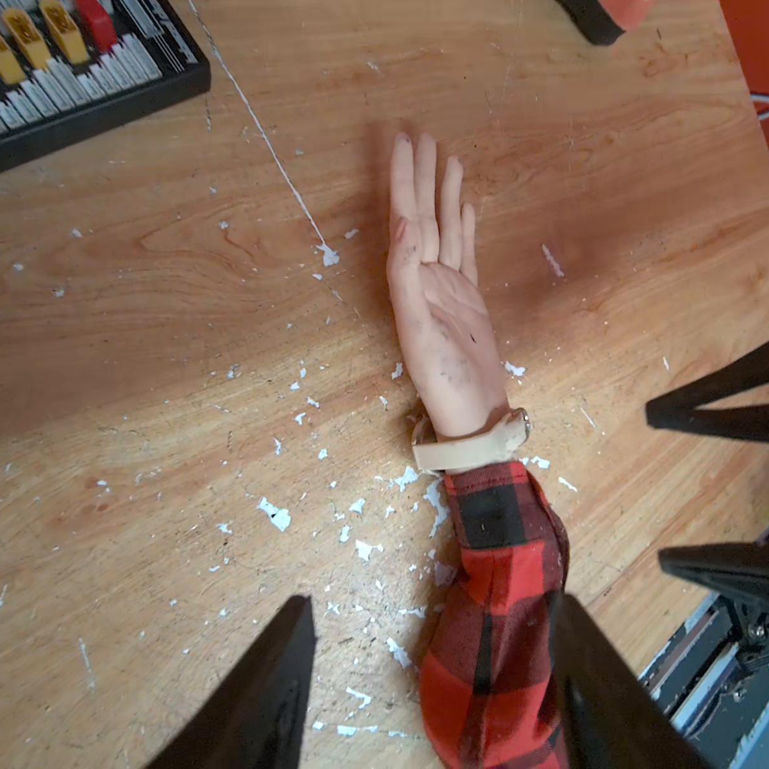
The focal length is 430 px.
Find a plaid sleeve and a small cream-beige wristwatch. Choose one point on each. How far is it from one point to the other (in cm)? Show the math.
Plaid sleeve: at (484, 674), depth ≈ 22.0 cm
Small cream-beige wristwatch: at (459, 455), depth ≈ 24.1 cm
Offset in the image plane ≈ 10.2 cm
Depth offset = 24.1 − 22.0 = 2.1 cm
Straight-line distance = √(offset in the image plane² + depth offset²) = √(10.2² + 2.1²) = 10.4 cm
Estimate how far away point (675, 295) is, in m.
0.395
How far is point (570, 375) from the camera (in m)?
0.329
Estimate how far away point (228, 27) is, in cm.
24.7
